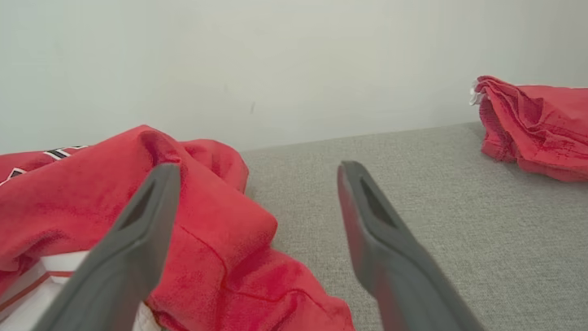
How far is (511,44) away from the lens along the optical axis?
1.709 feet

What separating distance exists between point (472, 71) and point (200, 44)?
0.371 m

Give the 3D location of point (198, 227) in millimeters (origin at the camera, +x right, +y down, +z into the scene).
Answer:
(-50, 32, 203)

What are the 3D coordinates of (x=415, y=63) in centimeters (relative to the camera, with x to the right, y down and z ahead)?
(16.4, -13.8, 54.0)

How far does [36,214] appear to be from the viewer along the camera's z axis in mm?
208

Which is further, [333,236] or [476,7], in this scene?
[476,7]

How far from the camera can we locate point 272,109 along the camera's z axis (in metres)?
0.581

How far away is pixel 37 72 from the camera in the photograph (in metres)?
0.577

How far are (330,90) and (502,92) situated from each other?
0.827 ft

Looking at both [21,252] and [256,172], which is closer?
[21,252]

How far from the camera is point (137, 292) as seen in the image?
8.0 cm

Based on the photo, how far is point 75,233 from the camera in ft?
0.658

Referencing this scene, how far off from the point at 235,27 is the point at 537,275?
1.475 ft

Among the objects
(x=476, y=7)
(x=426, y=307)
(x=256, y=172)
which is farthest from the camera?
(x=476, y=7)

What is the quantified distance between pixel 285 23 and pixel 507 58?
296mm

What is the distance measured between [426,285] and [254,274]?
0.163 meters

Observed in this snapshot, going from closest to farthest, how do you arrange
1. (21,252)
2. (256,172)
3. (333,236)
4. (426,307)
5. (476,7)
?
(426,307), (21,252), (333,236), (256,172), (476,7)

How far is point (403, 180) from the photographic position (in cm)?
33.5

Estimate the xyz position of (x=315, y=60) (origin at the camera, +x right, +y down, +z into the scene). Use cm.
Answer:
(3.0, -14.5, 54.6)

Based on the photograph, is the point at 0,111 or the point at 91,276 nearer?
the point at 91,276

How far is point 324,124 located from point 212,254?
0.414 meters

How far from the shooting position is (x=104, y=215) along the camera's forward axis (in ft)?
0.668

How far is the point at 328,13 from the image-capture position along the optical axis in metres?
0.518
